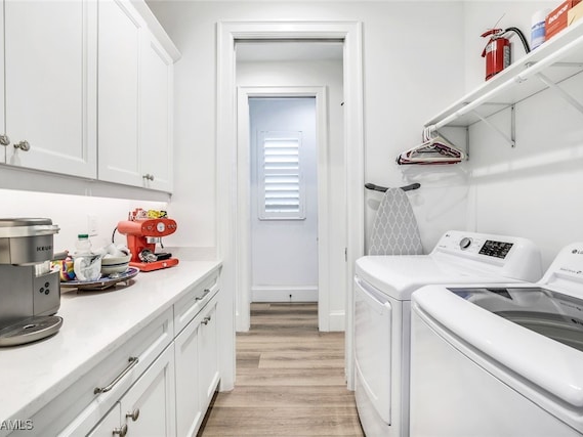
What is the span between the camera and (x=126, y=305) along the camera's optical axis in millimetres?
1059

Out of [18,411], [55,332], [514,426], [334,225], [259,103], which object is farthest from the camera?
[259,103]

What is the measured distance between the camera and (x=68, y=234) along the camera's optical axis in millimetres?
1422

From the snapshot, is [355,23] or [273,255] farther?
[273,255]

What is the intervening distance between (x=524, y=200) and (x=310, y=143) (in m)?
2.58

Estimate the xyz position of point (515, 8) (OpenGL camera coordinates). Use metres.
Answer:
(1.17, 1.10, -1.61)

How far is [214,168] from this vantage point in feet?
6.65

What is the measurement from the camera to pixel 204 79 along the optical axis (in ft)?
6.63

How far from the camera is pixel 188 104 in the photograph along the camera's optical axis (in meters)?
2.03

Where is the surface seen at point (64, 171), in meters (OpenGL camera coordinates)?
(-0.79, 0.16, -1.07)

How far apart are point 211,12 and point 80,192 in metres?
1.52

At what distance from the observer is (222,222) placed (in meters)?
2.02

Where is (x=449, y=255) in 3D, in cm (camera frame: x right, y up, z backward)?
(88, -21, -172)

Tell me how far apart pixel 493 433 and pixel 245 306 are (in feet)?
8.34

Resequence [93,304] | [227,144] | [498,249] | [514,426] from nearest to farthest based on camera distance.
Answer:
[514,426] → [93,304] → [498,249] → [227,144]

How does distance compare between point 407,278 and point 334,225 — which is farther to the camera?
point 334,225

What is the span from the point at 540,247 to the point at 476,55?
125 centimetres

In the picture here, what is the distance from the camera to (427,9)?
6.67ft

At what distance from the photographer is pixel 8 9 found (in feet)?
2.82

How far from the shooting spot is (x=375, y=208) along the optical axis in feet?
6.69

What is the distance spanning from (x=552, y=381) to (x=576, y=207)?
1052 mm

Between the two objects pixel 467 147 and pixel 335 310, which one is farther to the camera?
pixel 335 310

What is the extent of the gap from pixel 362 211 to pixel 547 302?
1133 mm
